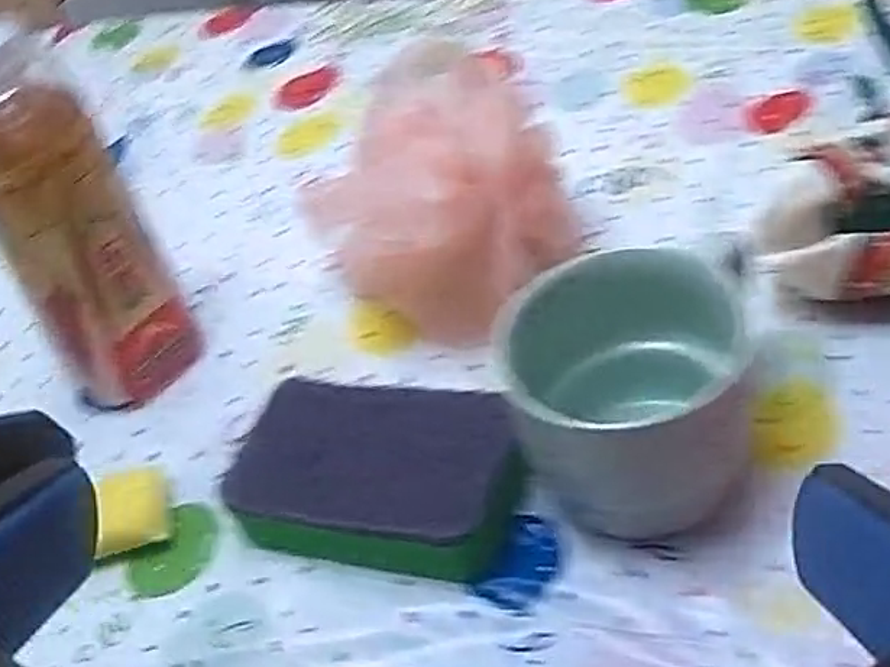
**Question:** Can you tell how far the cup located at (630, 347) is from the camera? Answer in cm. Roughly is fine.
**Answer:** 38 cm.

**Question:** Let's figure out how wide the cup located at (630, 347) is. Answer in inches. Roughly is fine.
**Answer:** 3 in.

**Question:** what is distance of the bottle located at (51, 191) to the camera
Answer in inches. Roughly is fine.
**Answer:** 16 in.

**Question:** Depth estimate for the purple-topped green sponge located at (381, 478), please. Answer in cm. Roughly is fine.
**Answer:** 37 cm.

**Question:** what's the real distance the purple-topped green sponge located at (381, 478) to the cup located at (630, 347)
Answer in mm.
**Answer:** 101 mm.

